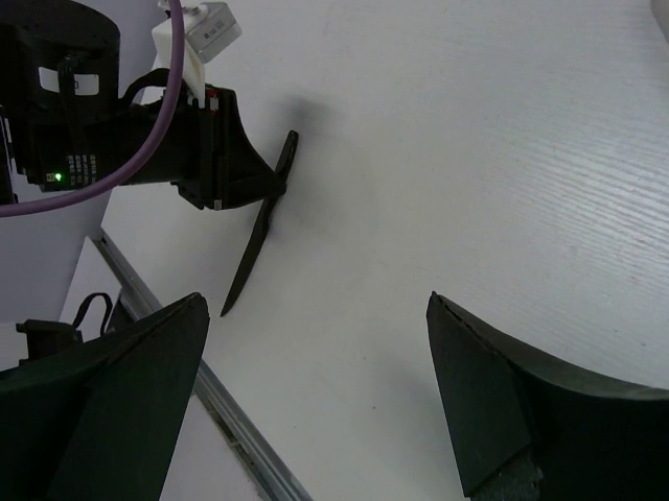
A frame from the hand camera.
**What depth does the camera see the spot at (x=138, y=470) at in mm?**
97 millimeters.

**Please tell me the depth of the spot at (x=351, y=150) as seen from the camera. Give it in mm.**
369 millimeters.

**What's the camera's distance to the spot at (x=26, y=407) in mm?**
62 millimeters.

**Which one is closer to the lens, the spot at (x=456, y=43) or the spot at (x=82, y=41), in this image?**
The spot at (x=82, y=41).

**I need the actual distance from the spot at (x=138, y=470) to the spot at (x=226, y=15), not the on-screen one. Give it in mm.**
301 millimeters.

